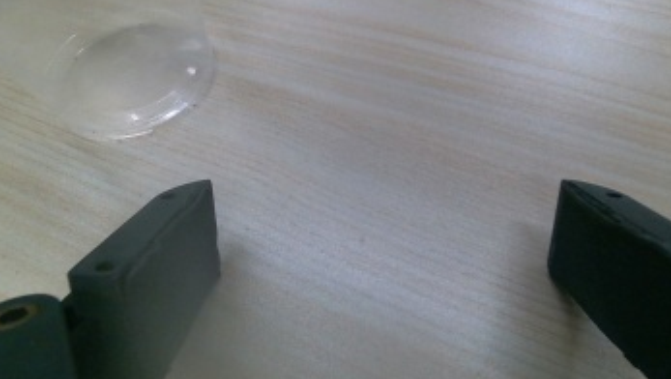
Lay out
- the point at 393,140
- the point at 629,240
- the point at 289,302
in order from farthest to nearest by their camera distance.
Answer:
the point at 393,140 → the point at 289,302 → the point at 629,240

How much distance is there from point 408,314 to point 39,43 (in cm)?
13.7

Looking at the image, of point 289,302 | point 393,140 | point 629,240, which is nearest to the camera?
point 629,240

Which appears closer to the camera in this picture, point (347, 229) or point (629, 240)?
point (629, 240)

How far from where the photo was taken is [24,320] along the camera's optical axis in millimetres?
58

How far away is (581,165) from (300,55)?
0.301 ft

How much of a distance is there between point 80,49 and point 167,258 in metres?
0.10

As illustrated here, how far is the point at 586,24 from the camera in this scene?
0.14 meters

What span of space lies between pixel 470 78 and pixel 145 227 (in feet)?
0.34

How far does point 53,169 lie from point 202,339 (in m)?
0.07

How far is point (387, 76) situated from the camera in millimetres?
133

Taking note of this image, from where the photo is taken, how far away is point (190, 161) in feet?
0.39

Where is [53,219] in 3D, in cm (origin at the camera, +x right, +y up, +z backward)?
(-7.5, -0.8, -11.3)

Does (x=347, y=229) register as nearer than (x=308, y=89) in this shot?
Yes

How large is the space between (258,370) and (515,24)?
0.14 meters

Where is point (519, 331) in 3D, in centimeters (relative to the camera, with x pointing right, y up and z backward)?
(4.3, -3.3, -9.7)

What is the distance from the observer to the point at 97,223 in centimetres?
11.2

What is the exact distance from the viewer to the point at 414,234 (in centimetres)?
10.8

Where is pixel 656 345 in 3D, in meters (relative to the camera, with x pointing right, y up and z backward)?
(0.049, -0.024, -0.062)

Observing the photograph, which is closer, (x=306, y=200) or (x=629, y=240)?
(x=629, y=240)

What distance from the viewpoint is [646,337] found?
0.06m

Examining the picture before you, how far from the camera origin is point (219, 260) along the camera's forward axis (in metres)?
0.10

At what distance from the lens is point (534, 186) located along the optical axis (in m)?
0.11
